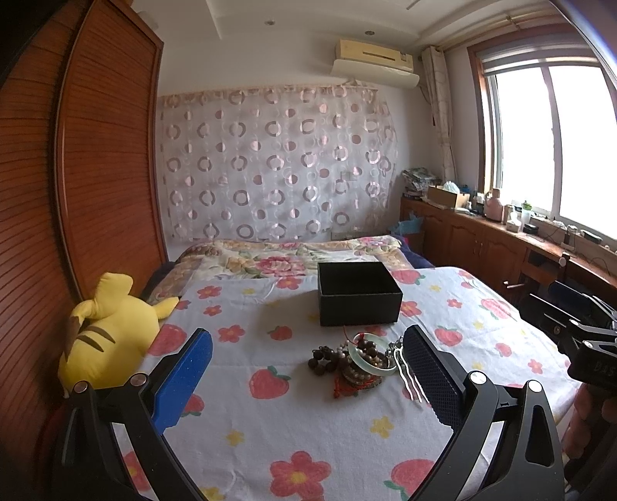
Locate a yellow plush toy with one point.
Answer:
(104, 328)

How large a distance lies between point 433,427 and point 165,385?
0.839 ft

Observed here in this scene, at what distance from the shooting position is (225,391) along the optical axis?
0.241 meters

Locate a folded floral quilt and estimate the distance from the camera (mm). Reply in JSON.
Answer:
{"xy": [277, 258], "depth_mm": 1338}

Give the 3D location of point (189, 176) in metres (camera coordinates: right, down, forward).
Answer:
(-1.103, -0.792, 1.897)

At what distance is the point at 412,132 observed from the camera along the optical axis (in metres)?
2.041

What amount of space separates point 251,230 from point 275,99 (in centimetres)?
127.1

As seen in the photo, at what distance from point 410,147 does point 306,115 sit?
1.120 m

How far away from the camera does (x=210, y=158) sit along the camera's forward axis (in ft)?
6.152

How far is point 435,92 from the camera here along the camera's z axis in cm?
161.3

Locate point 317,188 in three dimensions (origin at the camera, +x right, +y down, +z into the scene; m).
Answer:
(0.086, -0.687, 2.144)

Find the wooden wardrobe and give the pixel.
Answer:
(96, 154)

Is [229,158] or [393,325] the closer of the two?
[393,325]

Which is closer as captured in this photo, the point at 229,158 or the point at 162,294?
the point at 162,294

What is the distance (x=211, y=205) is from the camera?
2040 mm

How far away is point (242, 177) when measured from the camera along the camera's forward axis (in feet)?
6.558

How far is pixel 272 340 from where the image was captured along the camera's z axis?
333mm

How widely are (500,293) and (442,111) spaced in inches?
67.51

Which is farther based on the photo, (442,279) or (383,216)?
(383,216)

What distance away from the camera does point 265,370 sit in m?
0.278
